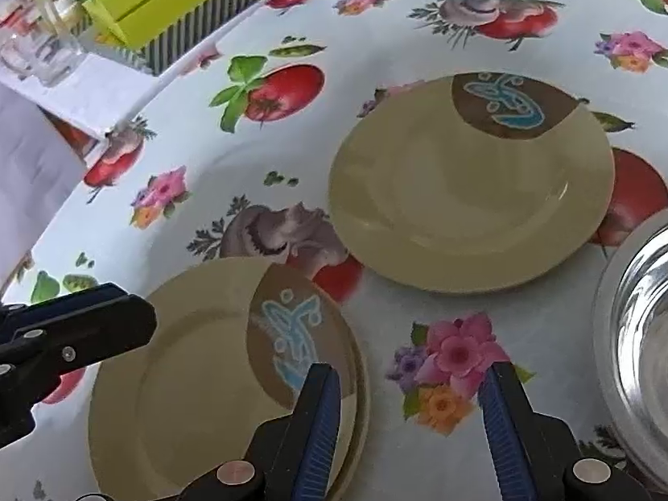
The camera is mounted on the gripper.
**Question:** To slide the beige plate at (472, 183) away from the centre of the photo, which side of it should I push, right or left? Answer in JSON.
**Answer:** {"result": "left"}

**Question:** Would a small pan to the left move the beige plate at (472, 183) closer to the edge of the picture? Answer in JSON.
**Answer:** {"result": "yes"}

